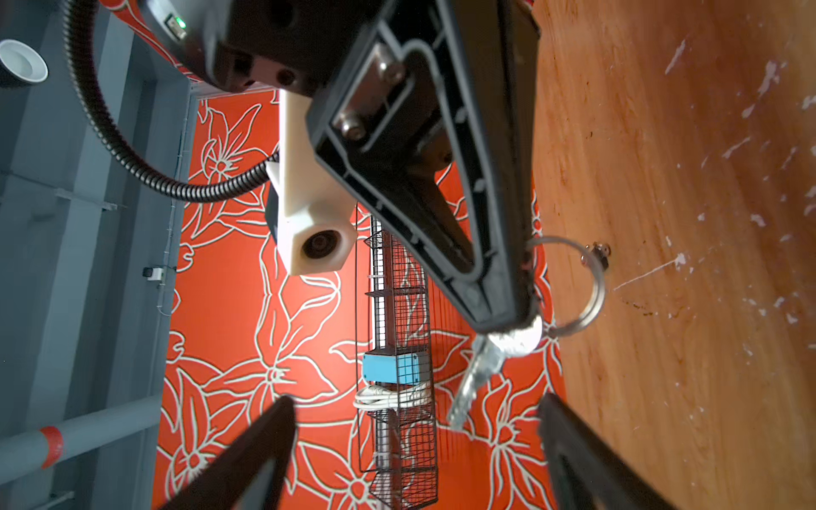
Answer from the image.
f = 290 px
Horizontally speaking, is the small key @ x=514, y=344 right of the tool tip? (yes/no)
yes

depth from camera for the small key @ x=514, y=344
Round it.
It's about 7 cm away.

